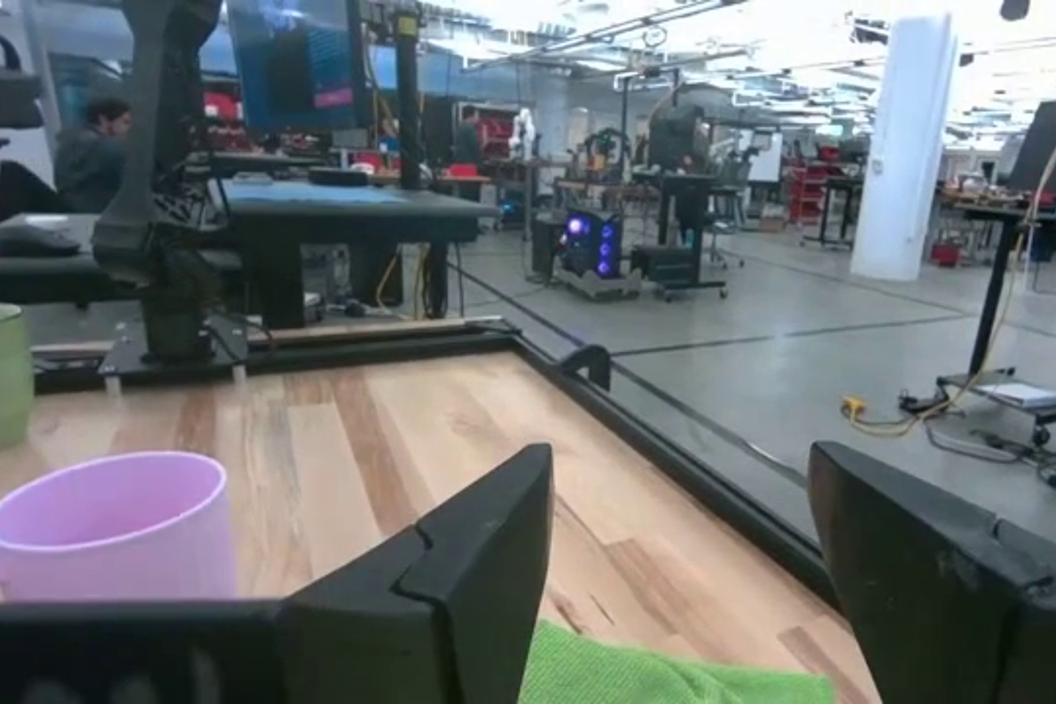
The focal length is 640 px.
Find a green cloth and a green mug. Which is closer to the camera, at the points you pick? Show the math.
Green cloth: pixel (581, 671), depth: about 25.4 cm
Green mug: pixel (12, 349), depth: about 49.3 cm
Depths: 25.4 < 49.3
Closer: green cloth
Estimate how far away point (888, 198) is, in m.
5.287
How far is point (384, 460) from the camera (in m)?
0.524
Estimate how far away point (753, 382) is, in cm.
337.5
